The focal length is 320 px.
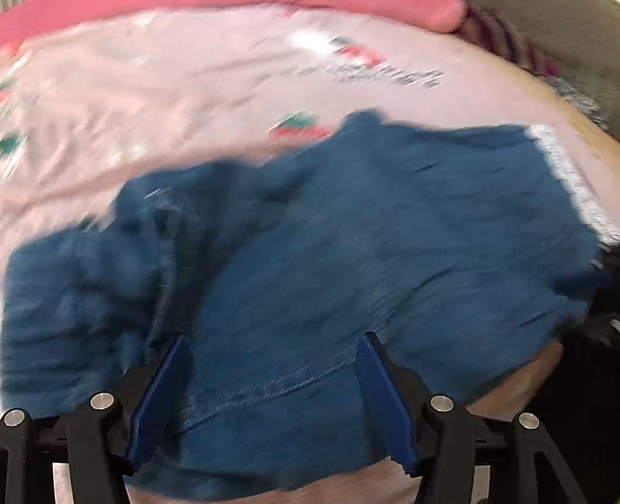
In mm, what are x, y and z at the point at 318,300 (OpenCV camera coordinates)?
(4, 21, 138)

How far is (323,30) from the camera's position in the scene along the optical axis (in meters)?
0.477

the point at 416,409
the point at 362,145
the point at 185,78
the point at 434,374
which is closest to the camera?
the point at 416,409

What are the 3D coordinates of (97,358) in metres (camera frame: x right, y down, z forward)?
(-0.072, 0.036, 0.088)

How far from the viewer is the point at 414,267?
158mm

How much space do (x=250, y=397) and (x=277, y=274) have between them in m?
0.055

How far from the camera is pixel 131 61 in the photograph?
0.335 meters

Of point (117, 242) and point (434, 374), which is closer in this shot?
point (117, 242)

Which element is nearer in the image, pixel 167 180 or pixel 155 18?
pixel 167 180

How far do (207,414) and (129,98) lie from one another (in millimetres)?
309

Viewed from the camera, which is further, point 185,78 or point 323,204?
point 185,78

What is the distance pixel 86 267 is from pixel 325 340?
0.098 m

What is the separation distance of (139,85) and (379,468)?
0.400m

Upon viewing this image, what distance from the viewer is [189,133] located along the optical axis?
24.4cm

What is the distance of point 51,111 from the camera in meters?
0.240

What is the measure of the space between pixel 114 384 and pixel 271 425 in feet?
0.190

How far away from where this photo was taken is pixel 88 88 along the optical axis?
0.908 ft

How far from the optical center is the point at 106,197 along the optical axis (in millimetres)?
186

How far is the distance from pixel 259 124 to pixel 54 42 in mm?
543

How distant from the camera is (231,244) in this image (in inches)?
5.65

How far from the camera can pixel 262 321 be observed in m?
0.127

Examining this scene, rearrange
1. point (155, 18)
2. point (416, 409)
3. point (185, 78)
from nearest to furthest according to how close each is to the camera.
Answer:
point (416, 409), point (185, 78), point (155, 18)

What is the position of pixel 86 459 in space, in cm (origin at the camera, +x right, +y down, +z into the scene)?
(-4.3, 4.2, 4.3)
